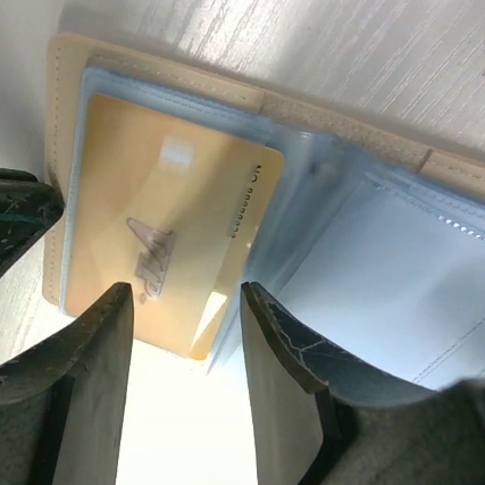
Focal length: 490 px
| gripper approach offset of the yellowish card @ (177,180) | 1.6 cm |
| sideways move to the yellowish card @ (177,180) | 0.2 cm left |
